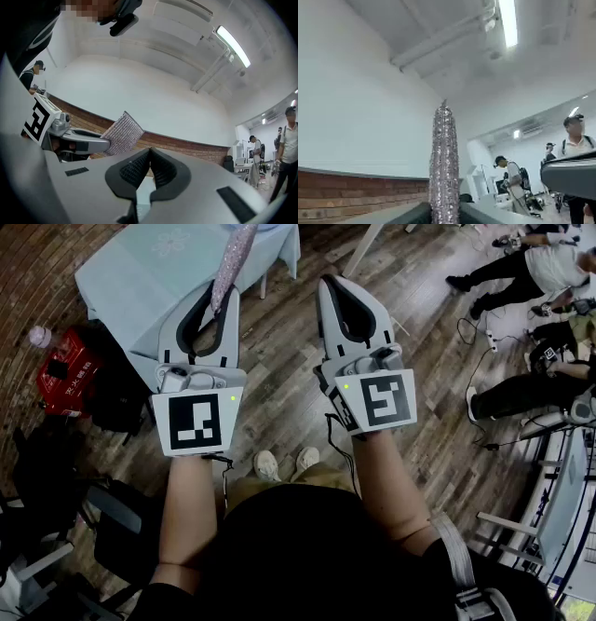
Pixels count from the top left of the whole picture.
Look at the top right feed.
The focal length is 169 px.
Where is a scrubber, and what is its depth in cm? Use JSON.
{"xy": [444, 186], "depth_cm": 10.1}
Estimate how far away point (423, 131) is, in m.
2.275
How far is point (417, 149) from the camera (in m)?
1.959
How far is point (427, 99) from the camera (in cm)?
287.6
